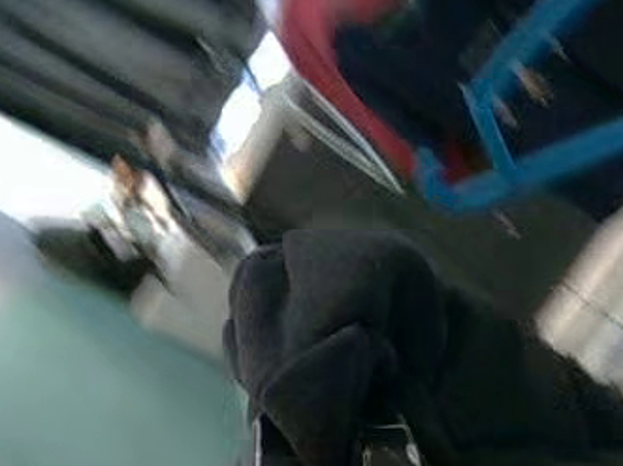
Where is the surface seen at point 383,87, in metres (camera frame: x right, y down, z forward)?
(0.079, -0.160, 0.883)

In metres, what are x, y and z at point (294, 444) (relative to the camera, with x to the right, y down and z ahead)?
(-0.002, 0.023, 0.081)

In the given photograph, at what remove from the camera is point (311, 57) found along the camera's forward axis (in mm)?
952

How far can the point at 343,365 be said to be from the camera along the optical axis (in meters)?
0.086

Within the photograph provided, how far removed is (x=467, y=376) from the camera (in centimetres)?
11.8

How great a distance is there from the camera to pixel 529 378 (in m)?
0.126

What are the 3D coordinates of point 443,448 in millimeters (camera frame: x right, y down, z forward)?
(18, 29, 103)

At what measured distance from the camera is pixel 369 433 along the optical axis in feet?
0.272

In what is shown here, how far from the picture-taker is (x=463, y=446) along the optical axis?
0.109 meters

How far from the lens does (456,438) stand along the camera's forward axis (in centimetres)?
11.0

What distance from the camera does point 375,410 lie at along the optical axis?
8.7 cm

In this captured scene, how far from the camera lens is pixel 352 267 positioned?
0.110 m
